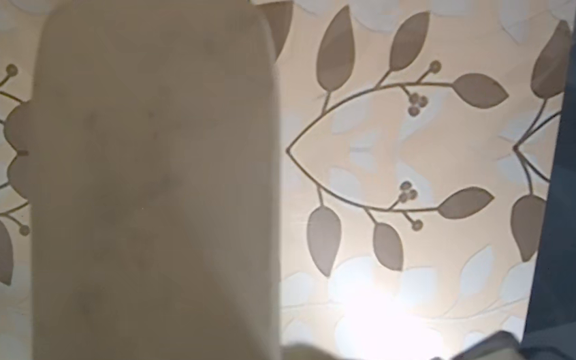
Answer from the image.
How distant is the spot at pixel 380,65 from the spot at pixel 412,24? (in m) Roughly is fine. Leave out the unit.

0.07

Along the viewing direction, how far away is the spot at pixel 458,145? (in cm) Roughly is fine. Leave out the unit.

77

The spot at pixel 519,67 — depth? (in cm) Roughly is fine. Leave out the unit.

76

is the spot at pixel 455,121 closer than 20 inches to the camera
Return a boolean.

False

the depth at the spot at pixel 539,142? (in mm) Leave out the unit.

808

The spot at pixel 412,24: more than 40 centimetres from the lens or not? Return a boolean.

True

